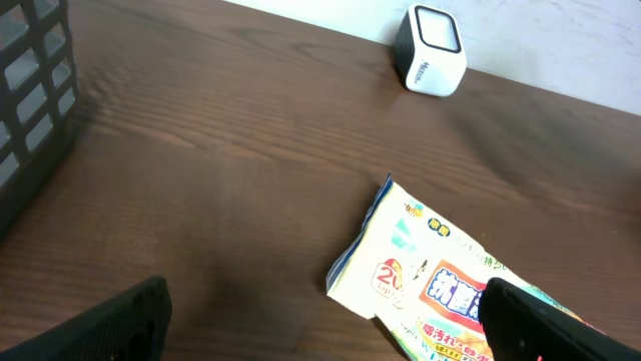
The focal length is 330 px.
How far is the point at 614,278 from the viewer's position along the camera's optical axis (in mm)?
345

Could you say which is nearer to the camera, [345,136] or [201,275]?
[201,275]

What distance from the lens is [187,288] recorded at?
212 millimetres

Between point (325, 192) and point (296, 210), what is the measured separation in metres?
0.037

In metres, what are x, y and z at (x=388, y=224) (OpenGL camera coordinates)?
(0.048, -0.031, -0.238)

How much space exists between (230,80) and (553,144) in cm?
50.4

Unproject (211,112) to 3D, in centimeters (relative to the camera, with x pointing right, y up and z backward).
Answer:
(-11.3, 7.0, -33.1)

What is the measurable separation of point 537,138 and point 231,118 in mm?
473

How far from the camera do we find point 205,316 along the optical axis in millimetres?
204

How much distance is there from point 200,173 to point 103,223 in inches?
3.14

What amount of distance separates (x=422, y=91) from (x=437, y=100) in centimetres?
3.1

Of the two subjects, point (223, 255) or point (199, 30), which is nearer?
point (223, 255)

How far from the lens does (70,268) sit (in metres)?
0.199

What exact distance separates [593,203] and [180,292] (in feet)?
1.683

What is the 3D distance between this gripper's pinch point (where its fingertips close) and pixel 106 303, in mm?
53

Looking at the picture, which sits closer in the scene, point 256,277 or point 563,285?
point 256,277

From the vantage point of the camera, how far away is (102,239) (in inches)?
8.50

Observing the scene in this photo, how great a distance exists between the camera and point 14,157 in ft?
0.587

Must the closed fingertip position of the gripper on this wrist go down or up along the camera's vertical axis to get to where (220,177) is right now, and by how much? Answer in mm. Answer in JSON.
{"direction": "up", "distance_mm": 36}

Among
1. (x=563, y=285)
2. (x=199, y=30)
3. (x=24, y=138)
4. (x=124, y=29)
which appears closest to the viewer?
(x=24, y=138)

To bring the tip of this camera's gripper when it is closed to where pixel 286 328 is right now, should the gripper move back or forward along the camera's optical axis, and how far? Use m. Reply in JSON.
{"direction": "forward", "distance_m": 0.118}

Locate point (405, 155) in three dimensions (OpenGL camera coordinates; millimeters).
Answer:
(97, 29, -380)

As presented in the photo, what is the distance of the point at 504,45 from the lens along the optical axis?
24.49 inches

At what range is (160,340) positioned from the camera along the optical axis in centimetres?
9.1

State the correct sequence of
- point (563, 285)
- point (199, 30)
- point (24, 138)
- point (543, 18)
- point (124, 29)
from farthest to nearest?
point (543, 18) → point (199, 30) → point (124, 29) → point (563, 285) → point (24, 138)

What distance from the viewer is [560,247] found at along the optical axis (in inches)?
13.90

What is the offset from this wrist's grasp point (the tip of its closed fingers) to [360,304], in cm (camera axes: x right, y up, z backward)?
(2.7, -5.1, -12.7)
